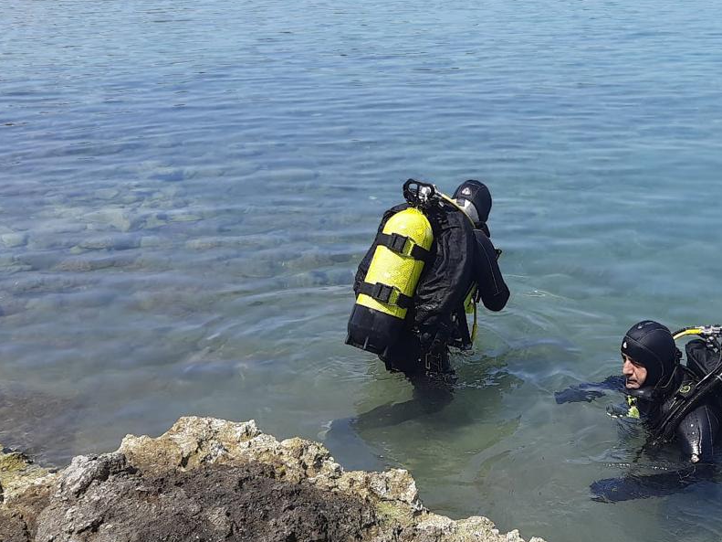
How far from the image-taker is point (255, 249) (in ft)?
31.5

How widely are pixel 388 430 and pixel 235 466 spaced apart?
194 centimetres

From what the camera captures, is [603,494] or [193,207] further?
[193,207]

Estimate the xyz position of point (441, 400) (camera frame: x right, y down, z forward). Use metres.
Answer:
(0.55, 0.89, 6.50)

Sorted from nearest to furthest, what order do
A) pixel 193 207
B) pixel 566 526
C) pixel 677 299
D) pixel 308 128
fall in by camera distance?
1. pixel 566 526
2. pixel 677 299
3. pixel 193 207
4. pixel 308 128

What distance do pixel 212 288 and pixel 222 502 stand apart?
15.8 ft

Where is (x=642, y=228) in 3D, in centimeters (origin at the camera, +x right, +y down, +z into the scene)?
(291, -45, 960)

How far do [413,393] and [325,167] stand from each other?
20.6ft

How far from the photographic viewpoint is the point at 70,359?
24.5 feet

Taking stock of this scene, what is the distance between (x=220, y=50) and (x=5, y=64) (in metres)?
4.45

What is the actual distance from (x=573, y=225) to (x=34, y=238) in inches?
219

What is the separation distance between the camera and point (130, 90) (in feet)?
59.7

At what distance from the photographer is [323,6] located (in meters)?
29.9

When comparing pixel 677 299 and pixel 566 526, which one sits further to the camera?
pixel 677 299

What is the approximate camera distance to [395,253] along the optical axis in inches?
225

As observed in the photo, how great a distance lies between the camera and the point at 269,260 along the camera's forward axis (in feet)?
30.5

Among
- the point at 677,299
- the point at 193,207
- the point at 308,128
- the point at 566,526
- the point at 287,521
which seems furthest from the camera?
the point at 308,128

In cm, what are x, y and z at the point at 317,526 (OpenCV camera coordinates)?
(-17, 102, 387)

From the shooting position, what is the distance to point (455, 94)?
54.5ft

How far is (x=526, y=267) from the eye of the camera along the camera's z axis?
8.85 metres

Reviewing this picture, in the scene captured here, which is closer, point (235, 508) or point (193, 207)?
point (235, 508)

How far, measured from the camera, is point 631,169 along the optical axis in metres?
11.6

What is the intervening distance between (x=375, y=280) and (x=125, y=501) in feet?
7.13
